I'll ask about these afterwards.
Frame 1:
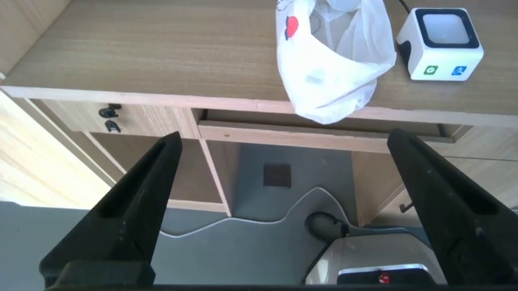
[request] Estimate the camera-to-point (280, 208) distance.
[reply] 1055 mm
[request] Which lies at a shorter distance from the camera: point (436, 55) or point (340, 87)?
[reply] point (340, 87)
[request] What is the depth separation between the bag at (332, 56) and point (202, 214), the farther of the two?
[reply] 729 mm
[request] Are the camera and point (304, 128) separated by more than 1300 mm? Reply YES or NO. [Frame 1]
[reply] NO
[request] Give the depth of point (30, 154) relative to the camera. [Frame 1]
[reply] 659 mm
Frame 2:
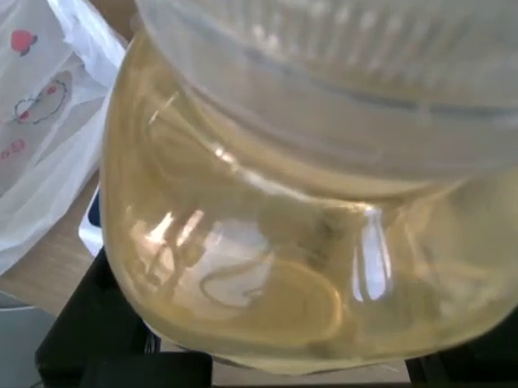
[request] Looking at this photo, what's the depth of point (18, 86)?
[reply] 435 mm
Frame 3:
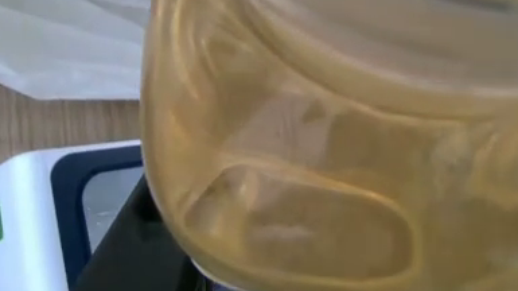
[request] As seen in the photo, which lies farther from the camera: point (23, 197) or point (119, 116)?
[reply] point (119, 116)
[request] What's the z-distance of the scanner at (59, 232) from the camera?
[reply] 198 mm
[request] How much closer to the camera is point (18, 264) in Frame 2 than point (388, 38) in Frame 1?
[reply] 88 mm
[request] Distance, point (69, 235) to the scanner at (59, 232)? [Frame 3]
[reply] 4 mm
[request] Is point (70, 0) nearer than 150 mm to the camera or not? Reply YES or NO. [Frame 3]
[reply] NO
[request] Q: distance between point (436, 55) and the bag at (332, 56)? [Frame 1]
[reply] 214 mm
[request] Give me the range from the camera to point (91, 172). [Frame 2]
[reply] 371 mm
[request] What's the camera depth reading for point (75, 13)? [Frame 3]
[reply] 290 mm
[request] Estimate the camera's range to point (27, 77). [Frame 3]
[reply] 222 mm
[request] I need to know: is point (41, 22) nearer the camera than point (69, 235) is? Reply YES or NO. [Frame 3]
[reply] NO
